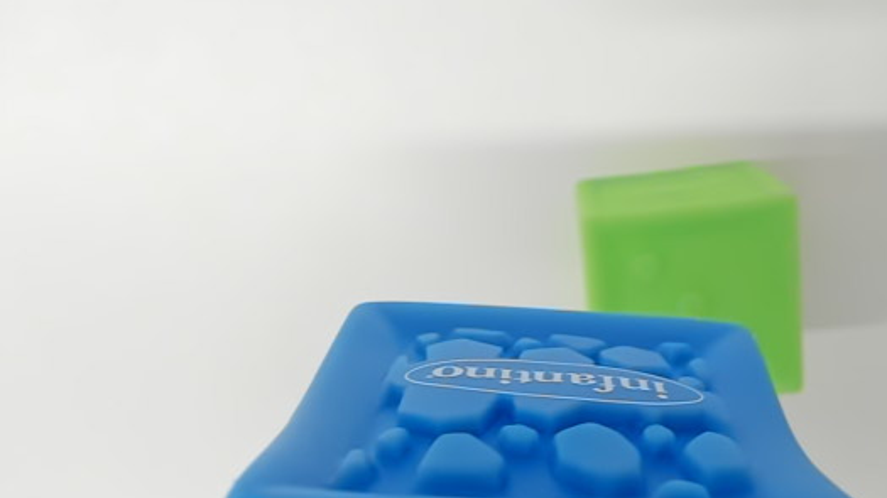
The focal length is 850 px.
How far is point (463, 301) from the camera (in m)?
0.27
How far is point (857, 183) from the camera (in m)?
0.26
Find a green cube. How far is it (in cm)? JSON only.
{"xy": [696, 242], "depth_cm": 20.9}
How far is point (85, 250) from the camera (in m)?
0.27
